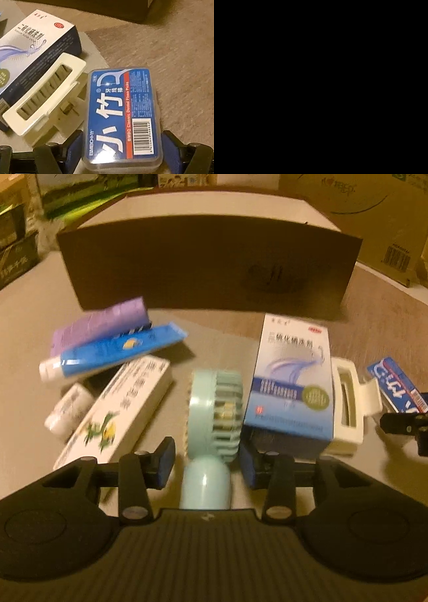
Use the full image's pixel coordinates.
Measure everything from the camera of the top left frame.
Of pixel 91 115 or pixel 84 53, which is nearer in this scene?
pixel 91 115

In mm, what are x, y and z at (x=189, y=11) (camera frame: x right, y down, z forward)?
(107, -99, 257)

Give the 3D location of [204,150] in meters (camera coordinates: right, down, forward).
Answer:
(0.043, 0.029, 0.087)

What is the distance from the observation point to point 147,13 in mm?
244

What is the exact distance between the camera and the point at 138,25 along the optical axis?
0.819ft

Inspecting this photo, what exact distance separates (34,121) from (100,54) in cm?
10.5

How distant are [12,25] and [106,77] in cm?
20.2

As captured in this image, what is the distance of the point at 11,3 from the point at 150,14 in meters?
0.23

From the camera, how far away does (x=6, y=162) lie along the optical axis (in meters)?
0.08

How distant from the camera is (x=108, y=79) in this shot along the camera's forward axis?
154 millimetres

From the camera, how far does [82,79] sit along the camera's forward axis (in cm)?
18.8

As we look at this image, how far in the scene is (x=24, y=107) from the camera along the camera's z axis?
173 millimetres

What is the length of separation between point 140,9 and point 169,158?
17.7cm

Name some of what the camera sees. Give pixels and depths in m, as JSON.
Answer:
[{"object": "floss-pick case", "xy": [123, 114], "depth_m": 0.137}]

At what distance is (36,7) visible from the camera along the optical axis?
11.72 inches

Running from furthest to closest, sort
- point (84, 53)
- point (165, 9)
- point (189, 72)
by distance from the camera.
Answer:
point (165, 9) > point (84, 53) > point (189, 72)

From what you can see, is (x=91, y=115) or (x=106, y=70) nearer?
(x=91, y=115)

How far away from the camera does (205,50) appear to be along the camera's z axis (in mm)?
218
